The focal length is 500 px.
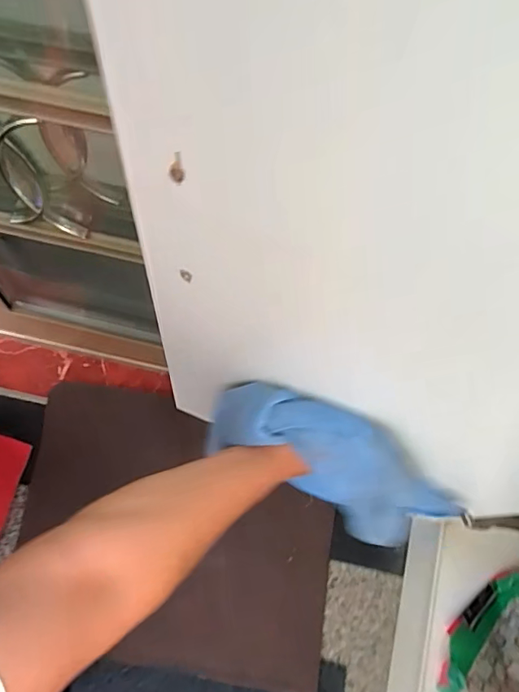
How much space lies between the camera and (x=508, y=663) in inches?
23.25

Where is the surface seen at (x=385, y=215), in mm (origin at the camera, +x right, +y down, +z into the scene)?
(95, -96, 444)

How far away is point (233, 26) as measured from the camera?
0.311 m

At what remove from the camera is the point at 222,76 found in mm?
339

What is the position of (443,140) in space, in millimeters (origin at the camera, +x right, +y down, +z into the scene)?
(124, -136, 406)

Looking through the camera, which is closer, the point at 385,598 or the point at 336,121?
the point at 336,121

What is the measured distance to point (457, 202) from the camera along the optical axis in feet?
1.434

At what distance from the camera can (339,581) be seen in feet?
2.357

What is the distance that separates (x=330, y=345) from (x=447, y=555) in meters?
0.356

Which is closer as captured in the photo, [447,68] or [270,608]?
[447,68]

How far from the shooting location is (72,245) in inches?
21.16

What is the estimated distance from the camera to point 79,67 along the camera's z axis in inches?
15.94

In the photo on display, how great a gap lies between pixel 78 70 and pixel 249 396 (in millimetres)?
287

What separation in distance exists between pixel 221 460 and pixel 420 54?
310 millimetres

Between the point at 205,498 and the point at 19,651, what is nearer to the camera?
the point at 19,651

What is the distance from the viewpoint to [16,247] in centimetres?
84.2

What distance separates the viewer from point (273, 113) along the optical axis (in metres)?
0.372

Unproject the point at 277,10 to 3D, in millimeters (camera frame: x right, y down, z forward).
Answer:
(5, -173, 311)

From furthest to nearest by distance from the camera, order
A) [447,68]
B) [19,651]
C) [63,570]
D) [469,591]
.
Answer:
[469,591] → [447,68] → [63,570] → [19,651]

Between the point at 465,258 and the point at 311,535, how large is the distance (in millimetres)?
453

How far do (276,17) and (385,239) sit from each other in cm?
19.4

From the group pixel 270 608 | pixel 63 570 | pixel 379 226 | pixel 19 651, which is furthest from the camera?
pixel 270 608

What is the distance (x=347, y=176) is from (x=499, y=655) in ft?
1.884
